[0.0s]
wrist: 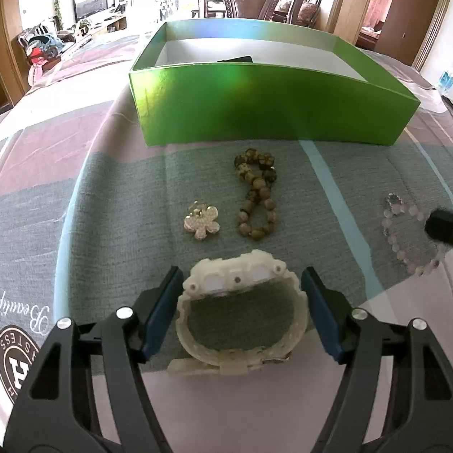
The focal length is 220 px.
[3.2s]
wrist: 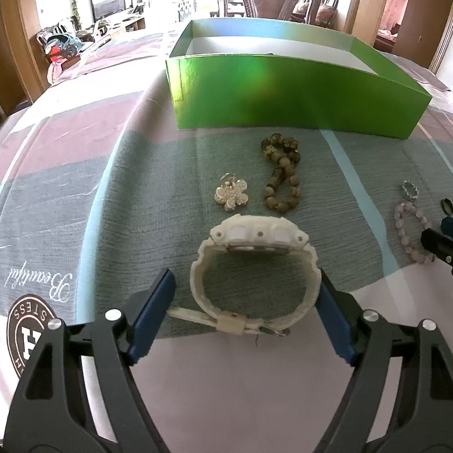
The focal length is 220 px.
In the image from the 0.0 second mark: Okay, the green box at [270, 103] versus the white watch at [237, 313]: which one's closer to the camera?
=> The white watch
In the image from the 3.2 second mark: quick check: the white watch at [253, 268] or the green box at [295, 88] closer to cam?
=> The white watch
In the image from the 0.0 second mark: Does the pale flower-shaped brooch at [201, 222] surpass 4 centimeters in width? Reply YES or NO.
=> NO
